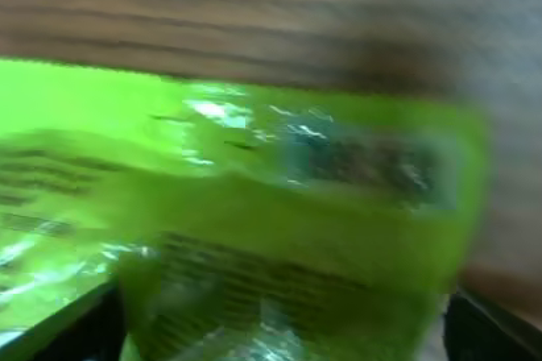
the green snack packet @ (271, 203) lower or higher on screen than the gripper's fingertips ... higher
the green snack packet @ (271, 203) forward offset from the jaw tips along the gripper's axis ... 2 centimeters
